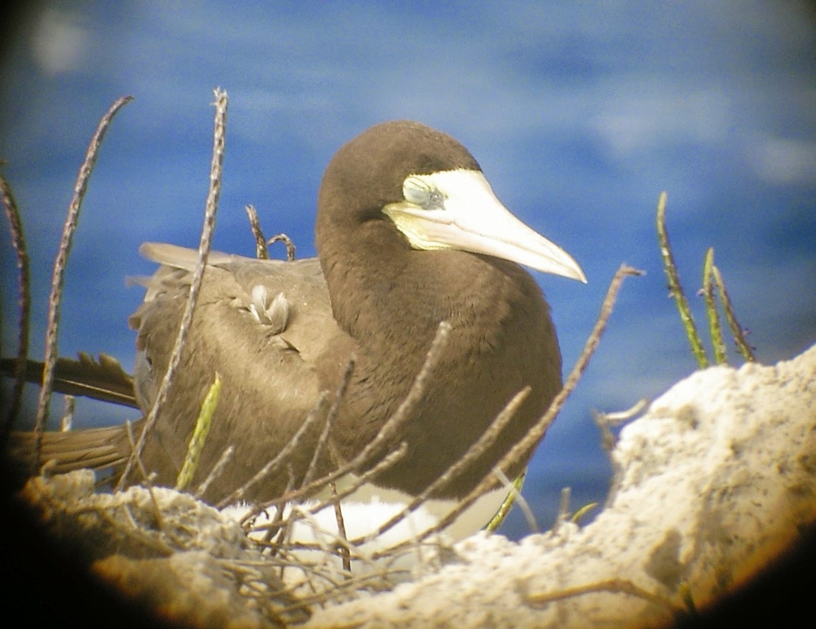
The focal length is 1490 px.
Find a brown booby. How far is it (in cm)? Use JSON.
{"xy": [362, 313], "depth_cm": 89.5}
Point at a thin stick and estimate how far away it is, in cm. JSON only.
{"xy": [195, 277], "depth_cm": 82.7}
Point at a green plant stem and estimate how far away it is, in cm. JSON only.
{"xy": [678, 288], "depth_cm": 84.4}
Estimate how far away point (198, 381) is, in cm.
97.6
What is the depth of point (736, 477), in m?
0.747
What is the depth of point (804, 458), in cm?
75.2
